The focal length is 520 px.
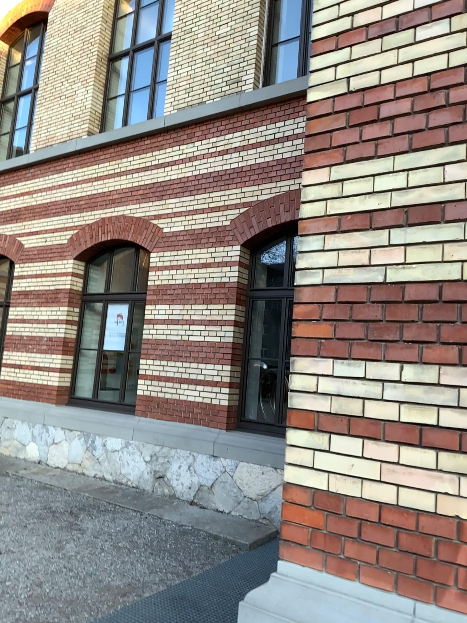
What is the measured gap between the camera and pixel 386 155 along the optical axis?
77.6 inches

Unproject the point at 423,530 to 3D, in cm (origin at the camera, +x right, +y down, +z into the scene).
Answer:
(62, 74, 169)

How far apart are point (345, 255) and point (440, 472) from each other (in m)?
0.84

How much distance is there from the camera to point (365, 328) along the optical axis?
6.30 feet

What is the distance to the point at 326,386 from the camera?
1.97 metres

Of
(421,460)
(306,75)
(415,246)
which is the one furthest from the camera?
(306,75)

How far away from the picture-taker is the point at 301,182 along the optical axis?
219cm

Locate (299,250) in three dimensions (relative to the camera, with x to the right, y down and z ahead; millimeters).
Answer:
(272, -221, 2115)

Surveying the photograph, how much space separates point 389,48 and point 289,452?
1634mm

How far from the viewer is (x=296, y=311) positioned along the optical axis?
2094 mm

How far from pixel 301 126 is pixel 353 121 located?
0.31m

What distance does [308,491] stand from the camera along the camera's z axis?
1.94 meters

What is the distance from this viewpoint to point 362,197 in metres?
2.00

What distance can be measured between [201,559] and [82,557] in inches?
39.0

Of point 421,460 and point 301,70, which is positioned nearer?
point 421,460

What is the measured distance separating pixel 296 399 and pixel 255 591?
2.37 ft

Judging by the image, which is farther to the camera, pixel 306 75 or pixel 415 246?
pixel 306 75

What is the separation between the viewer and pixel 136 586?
13.3ft

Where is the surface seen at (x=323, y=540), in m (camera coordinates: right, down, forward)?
(0.33, 0.86, 1.88)

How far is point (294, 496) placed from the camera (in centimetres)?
198

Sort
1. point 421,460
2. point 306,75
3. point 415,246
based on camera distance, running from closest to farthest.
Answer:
point 421,460
point 415,246
point 306,75

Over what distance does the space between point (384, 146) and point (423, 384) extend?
35.8 inches
